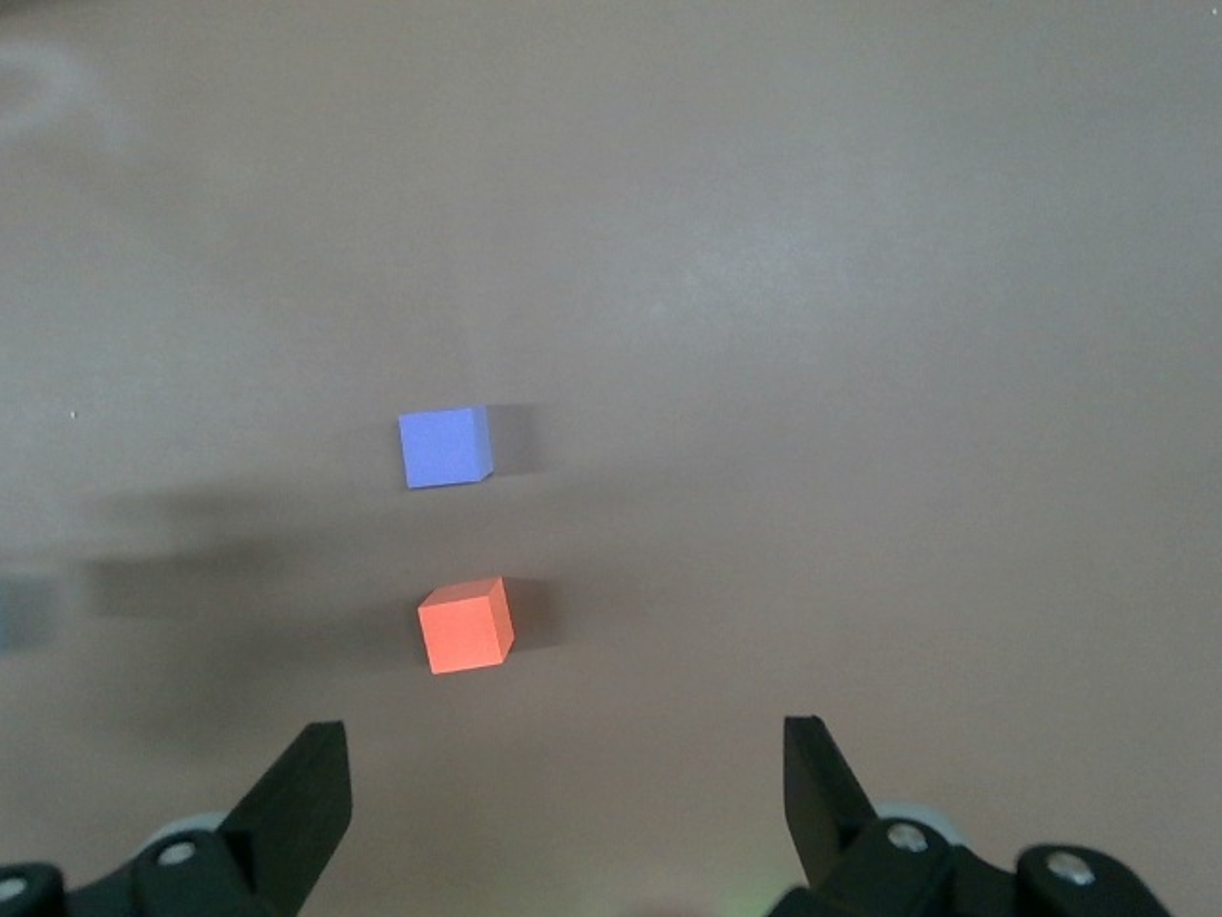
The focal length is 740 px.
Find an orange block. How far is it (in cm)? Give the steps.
Position in the image: (464, 619)
Edge pixels: (424, 634), (509, 618)
Apparent size = √((509 - 424)² + (634 - 618)²) = 86 px
True size ≈ 7.2 cm
Distance = focal length · true size / apparent size = 740 · 7.2 / 86 = 62.0 cm
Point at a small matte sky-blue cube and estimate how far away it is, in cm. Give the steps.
Position in the image: (447, 444)
Edge pixels: (442, 411), (451, 483)
Apparent size = √((451 - 442)² + (483 - 411)²) = 73 px
True size ≈ 5.9 cm
Distance = focal length · true size / apparent size = 740 · 5.9 / 73 = 59.8 cm
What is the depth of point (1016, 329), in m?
0.632
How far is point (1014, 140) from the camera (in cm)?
61.1
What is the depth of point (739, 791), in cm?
70.1
